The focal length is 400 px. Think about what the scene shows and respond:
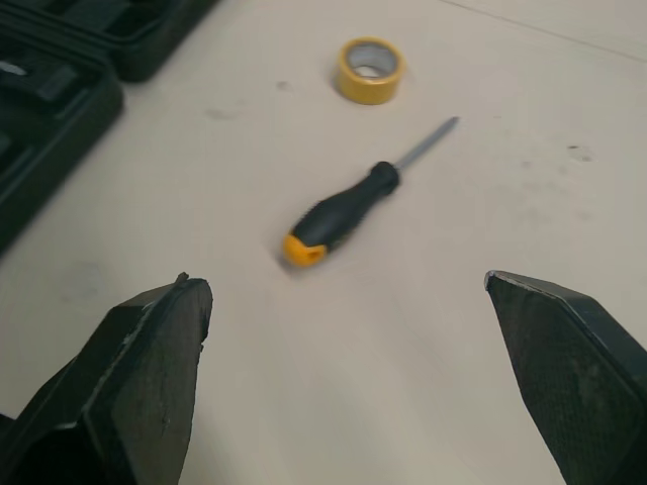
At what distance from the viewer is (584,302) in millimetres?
70

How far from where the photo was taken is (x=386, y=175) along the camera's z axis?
23.3 cm

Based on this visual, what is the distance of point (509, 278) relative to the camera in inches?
3.61

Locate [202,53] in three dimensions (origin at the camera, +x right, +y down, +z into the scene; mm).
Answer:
(-89, -138, 289)

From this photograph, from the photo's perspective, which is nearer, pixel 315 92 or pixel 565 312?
pixel 565 312

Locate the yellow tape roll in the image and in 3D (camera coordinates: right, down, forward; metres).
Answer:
(369,70), at (0.033, -0.124, 0.286)

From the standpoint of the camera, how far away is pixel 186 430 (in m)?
0.078

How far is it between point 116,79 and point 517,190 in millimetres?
264

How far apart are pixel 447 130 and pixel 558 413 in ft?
0.754

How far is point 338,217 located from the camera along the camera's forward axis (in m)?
0.214

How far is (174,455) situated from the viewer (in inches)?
2.77

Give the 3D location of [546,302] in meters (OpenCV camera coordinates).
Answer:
(0.042, 0.012, 0.075)

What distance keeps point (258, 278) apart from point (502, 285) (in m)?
0.145

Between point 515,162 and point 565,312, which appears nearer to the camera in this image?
point 565,312

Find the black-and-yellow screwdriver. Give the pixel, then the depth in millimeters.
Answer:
(338, 217), 214 millimeters

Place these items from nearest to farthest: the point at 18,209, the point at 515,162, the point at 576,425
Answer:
1. the point at 576,425
2. the point at 18,209
3. the point at 515,162

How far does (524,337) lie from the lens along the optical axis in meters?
0.084

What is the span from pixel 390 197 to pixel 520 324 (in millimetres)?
164

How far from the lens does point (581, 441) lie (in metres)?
0.065
